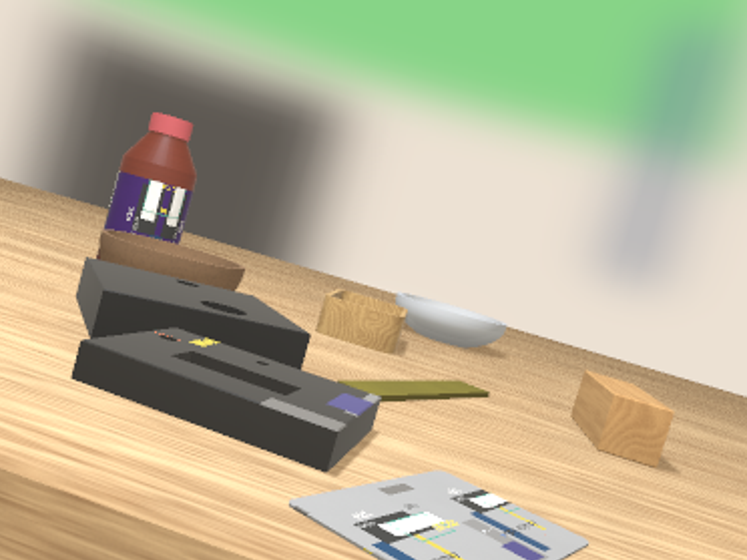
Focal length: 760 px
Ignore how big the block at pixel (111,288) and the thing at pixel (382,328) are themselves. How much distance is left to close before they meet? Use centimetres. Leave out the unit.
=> 9
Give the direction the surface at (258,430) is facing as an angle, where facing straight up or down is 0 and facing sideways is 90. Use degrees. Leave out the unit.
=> 90
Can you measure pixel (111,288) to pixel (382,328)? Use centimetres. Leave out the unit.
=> 23
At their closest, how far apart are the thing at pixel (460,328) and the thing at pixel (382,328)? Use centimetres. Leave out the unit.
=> 6
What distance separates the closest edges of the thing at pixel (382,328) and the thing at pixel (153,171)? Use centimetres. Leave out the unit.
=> 12
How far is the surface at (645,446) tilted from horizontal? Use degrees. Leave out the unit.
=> 90
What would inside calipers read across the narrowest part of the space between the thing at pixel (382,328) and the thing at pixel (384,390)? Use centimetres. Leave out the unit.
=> 6
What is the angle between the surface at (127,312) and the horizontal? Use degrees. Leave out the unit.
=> 90
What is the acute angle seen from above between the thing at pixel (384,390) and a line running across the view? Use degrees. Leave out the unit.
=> 57
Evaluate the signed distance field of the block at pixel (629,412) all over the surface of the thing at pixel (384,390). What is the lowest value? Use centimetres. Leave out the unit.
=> 5
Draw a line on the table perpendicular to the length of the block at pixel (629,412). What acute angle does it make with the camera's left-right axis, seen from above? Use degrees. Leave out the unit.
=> 5
